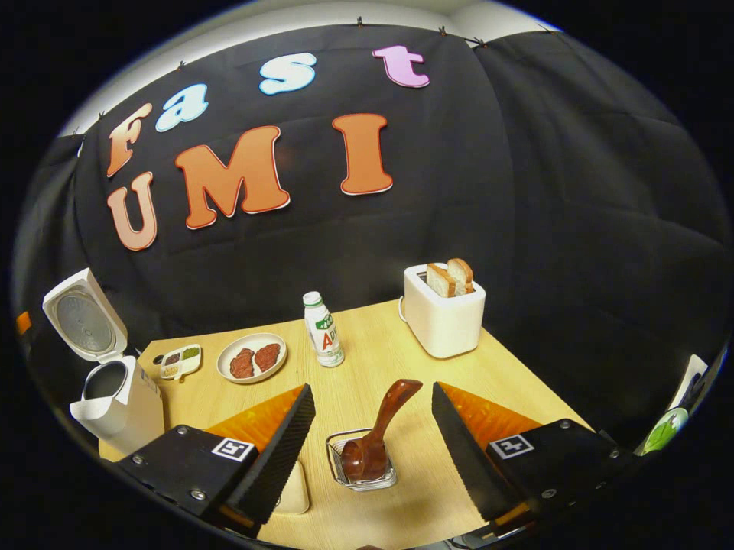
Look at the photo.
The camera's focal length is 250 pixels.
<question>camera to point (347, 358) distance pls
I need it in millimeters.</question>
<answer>529 millimeters</answer>
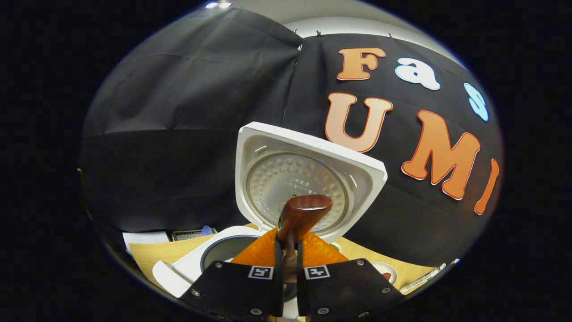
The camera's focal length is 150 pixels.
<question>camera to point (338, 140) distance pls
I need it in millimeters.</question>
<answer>582 millimeters</answer>
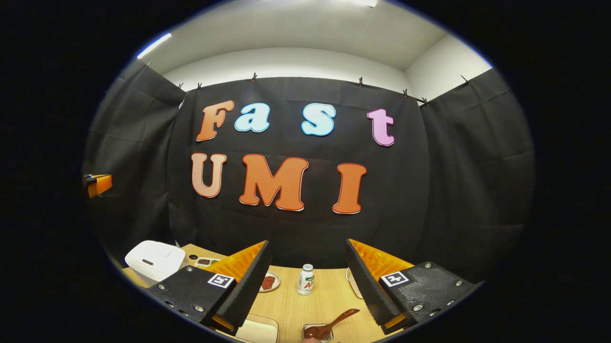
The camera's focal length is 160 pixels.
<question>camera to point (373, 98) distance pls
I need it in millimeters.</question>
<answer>836 millimeters</answer>
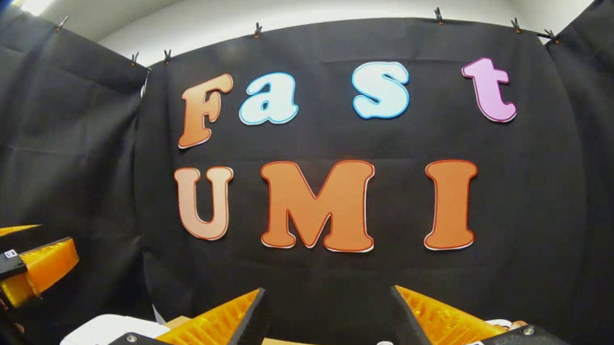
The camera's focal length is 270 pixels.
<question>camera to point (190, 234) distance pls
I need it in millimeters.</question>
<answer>863 millimeters</answer>
